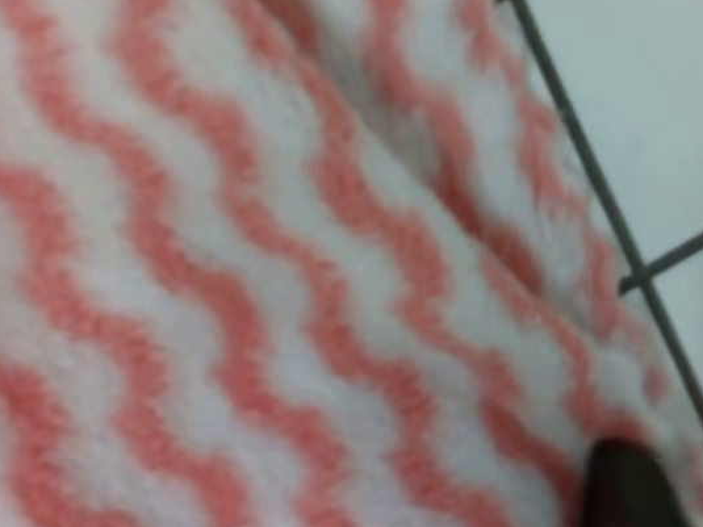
Q: What's the camera's distance to the spot at (657, 16)?
A: 5.9 inches
Q: Tell me how far it is between the spot at (645, 16) and the spot at (657, 16).
A: 0.1 inches
Q: In three-dimensional space, how far apart are the spot at (606, 71) and the spot at (651, 15)?
A: 0.5 inches
Q: Say the depth of the spot at (660, 159).
A: 6.0 inches
